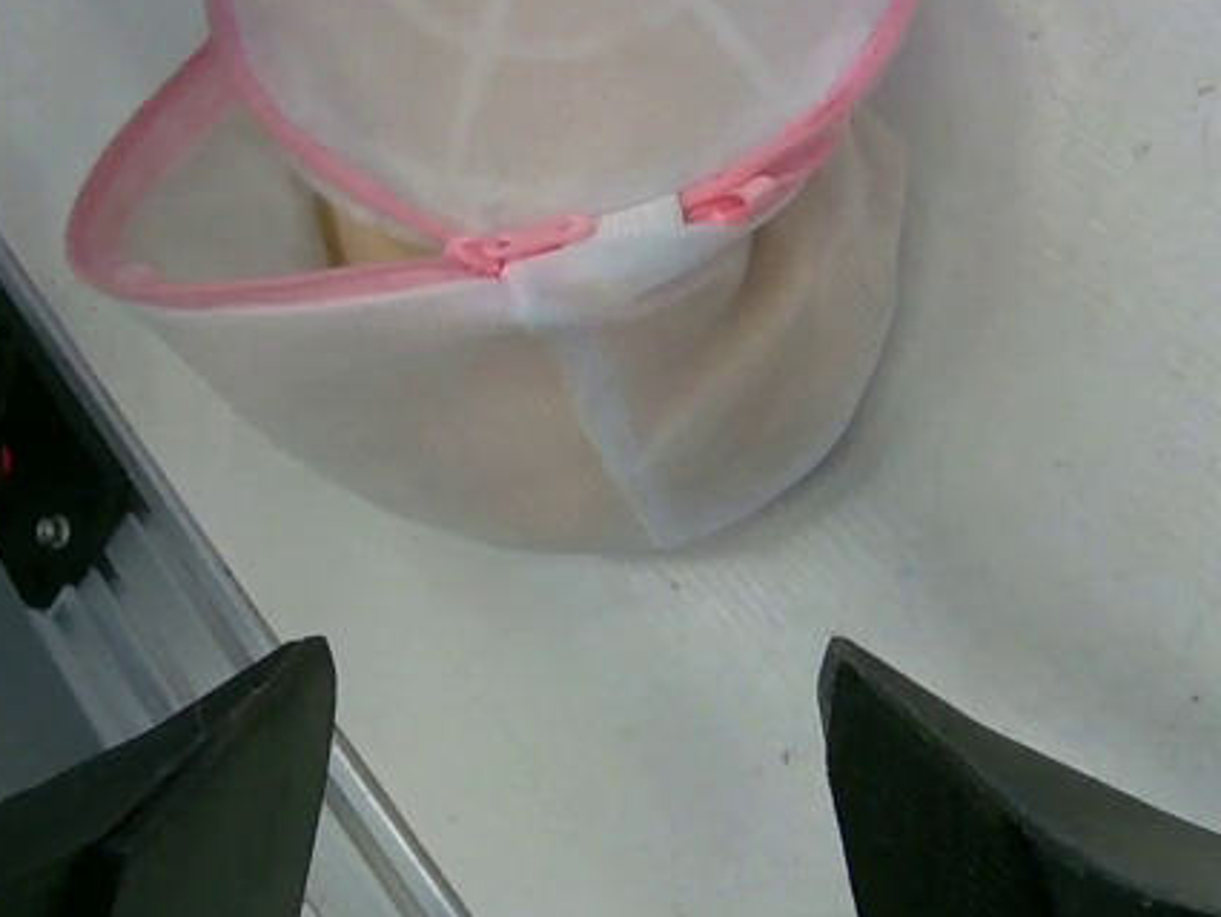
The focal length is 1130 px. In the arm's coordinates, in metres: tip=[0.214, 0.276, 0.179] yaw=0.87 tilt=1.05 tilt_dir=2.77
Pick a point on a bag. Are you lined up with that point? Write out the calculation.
Bag: at (557, 38)
Spot straight below the gripper: (892, 604)
Error right in the image ~ -0.038 m
Error up in the image ~ 0.117 m
Image right, in the arm's axes = (cos(yaw), sin(yaw)) = (cos(0.87), sin(0.87)) = (0.645, 0.764)
Image up, in the arm's axes = (-sin(yaw), cos(yaw)) = (-0.764, 0.645)
Move = error right * image right + error up * image up = -0.038 * (0.645, 0.764) + 0.117 * (-0.764, 0.645) = (-0.114, 0.046) m
Target = tip + move = (0.214, 0.276) + (-0.114, 0.046) = (0.100, 0.322) m
Length of the move = sqrt((-0.114)**2 + 0.046**2) = 0.123 m
Lined up (within 0.02 m)? 0.123 >= 0.02, so no
